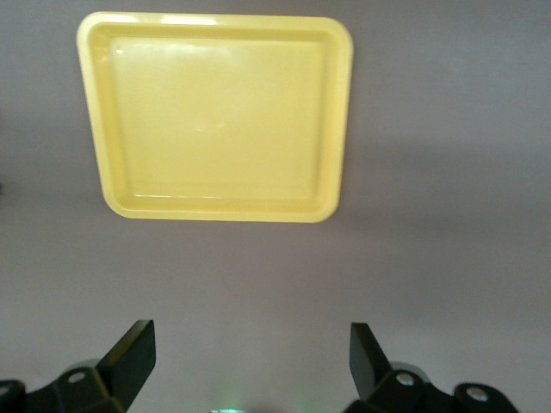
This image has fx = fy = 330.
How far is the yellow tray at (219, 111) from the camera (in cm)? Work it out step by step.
Real span ≈ 33.7 cm
Edge pixels: (89, 114), (345, 120)
Span in the image = √((345 − 89)² + (120 − 114)²) = 256 px
Distance = focal length × real span ÷ span in the image = 330 × 33.7 ÷ 256 = 43.4 cm
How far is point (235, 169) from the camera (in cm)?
48.6
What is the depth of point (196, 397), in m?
0.65
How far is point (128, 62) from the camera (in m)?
0.43
